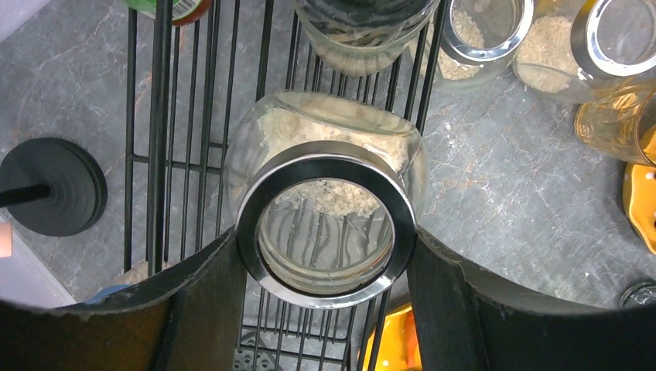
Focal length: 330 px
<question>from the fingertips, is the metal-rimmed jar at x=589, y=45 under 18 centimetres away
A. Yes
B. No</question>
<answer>B. No</answer>
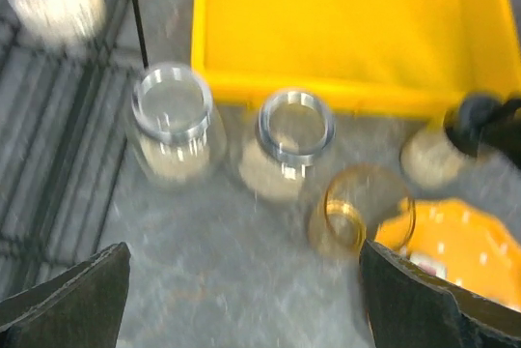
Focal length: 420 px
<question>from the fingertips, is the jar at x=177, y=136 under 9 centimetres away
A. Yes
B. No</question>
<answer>B. No</answer>
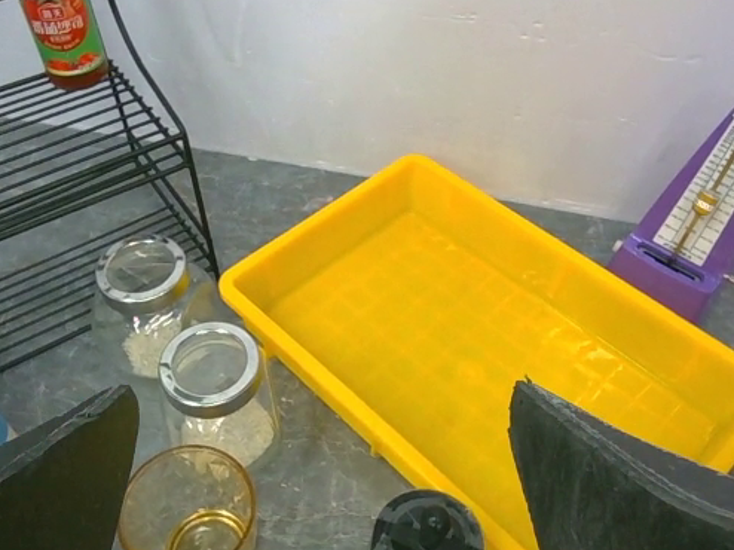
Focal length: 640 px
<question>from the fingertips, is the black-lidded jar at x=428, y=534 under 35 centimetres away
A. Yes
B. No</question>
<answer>A. Yes</answer>
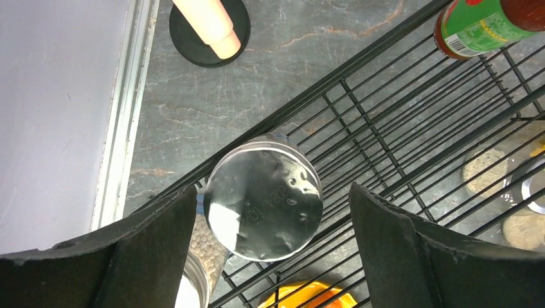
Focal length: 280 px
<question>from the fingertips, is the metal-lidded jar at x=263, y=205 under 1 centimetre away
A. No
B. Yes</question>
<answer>A. No</answer>
